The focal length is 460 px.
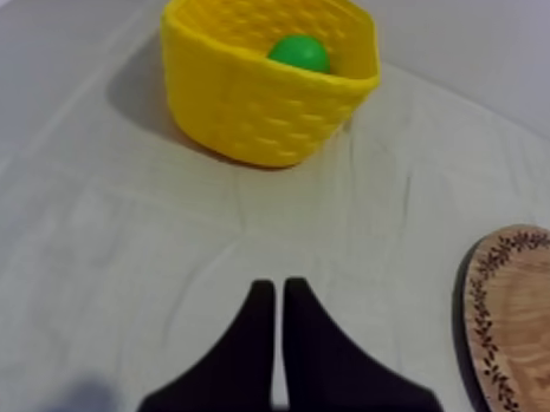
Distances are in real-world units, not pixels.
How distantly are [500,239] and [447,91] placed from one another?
12.62 inches

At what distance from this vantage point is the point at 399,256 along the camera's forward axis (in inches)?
16.00

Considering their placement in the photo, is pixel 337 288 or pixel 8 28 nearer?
pixel 337 288

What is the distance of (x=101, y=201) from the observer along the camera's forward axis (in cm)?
35.8

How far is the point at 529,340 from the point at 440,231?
144 mm

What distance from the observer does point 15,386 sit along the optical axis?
0.24 metres

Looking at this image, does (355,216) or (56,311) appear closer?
(56,311)

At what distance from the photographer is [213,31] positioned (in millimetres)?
496

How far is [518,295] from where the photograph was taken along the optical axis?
0.40 metres

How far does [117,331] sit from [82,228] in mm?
95

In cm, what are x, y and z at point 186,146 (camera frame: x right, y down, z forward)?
(-8.4, -5.6, 42.9)

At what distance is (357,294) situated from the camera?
1.196 feet

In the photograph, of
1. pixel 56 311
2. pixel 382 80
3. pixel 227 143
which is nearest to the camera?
pixel 56 311

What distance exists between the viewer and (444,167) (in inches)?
20.73

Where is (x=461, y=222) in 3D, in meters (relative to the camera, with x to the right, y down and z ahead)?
(0.201, 0.017, 0.464)

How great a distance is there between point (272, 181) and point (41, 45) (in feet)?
1.08

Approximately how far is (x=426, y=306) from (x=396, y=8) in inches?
17.62

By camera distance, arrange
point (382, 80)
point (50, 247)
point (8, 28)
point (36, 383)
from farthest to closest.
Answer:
point (382, 80) → point (8, 28) → point (50, 247) → point (36, 383)

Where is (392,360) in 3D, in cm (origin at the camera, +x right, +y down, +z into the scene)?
(8.9, 11.8, 32.6)

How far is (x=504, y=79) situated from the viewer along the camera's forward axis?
64.1 cm

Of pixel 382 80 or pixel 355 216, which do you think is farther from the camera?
pixel 382 80

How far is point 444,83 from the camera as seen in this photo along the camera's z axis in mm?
671

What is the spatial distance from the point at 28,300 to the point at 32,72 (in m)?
0.28
